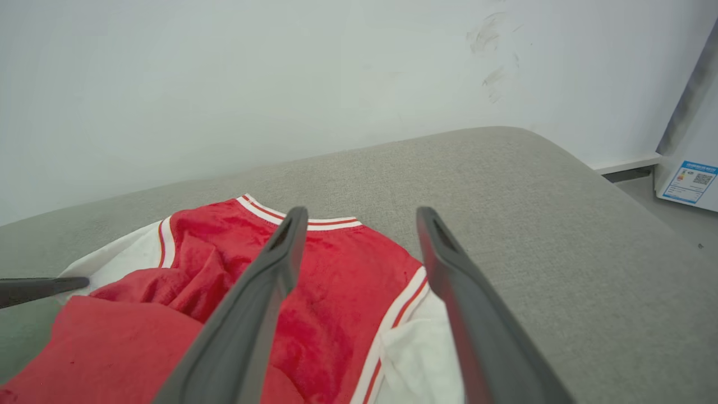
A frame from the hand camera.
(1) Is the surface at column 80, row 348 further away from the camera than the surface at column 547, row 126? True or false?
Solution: false
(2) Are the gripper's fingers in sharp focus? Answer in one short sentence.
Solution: No, the fingers in the foreground look blurred.
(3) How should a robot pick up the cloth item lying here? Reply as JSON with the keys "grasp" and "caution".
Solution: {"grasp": "pinch a raised fold of the fabric between the fingers", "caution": "lift slowly so the cloth does not slip or snag"}
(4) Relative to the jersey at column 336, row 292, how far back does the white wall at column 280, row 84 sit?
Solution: 326 millimetres
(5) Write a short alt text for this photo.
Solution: Gripper above crumpled clothing on grey surface
